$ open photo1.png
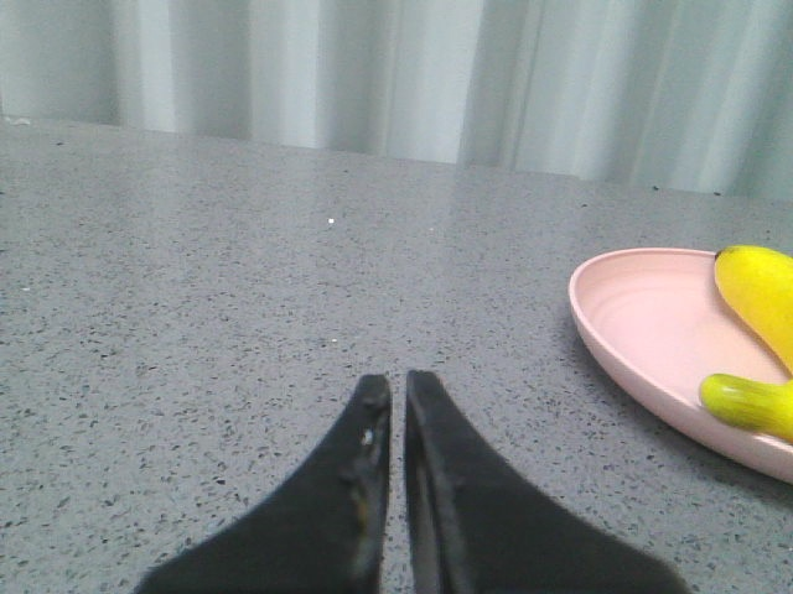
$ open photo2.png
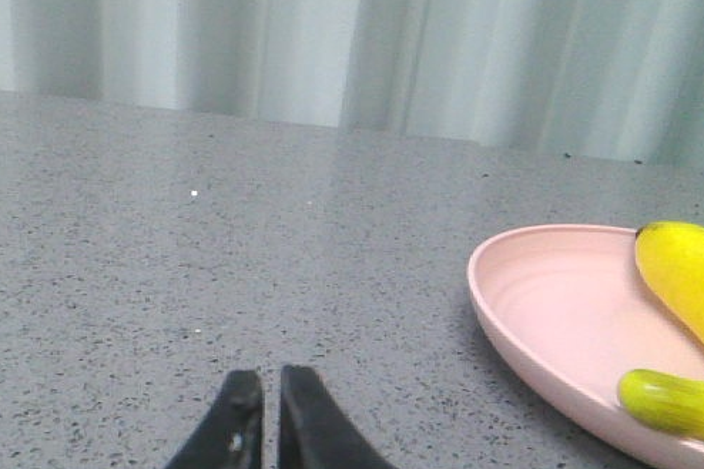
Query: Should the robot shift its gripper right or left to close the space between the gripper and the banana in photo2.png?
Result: right
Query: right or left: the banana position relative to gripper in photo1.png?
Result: right
